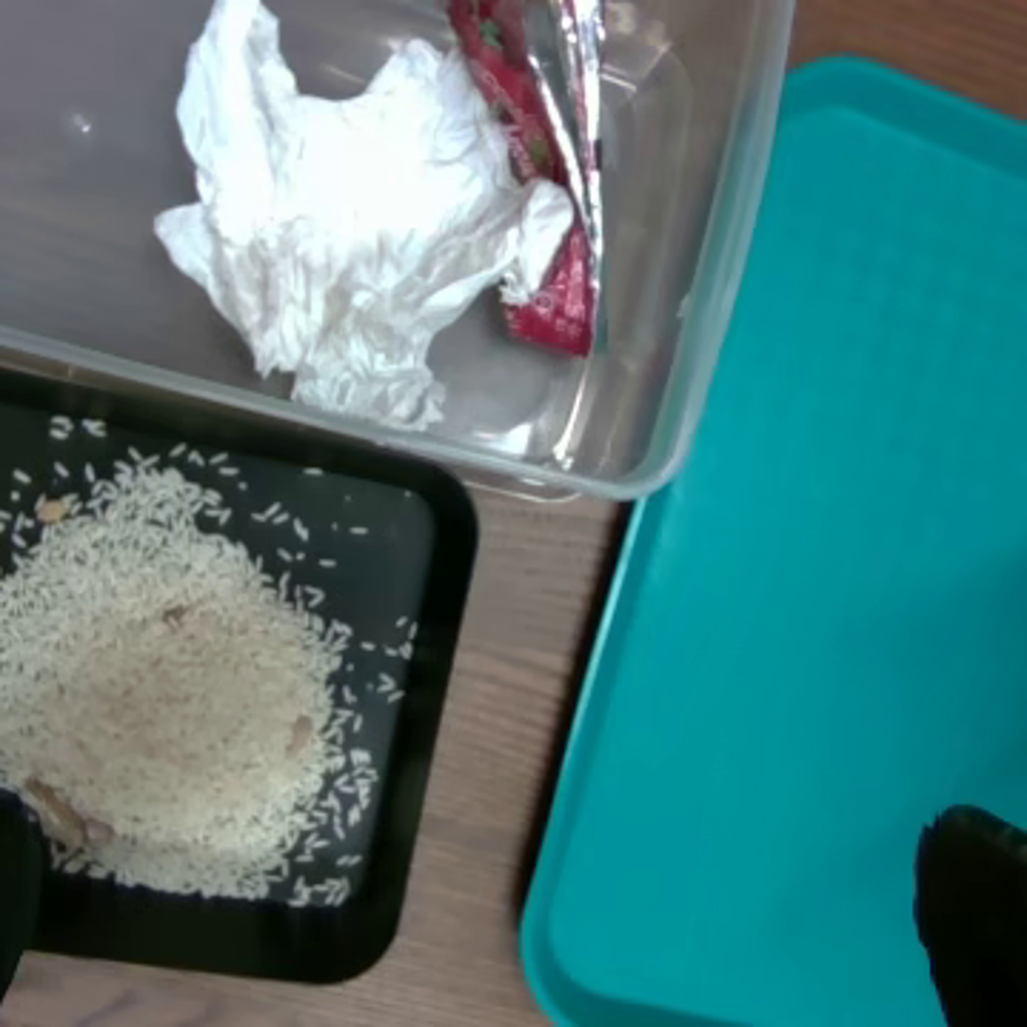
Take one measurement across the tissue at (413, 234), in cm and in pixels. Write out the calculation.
Real size ≈ 12.4 cm
Edges: (199, 182), (545, 267)
Size in pixels = √((545 - 199)² + (267 - 182)²) = 356 px
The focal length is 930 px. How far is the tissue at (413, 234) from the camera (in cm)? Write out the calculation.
Depth = focal length · real size / size in pixels = 930 · 12.4 / 356 = 32.4 cm
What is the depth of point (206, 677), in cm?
34.8
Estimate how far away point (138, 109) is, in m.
0.340
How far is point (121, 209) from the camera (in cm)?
34.0
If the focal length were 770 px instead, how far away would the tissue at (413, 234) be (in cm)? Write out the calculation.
Depth = focal length · real size / size in pixels = 770 · 12.4 / 356 = 26.8 cm
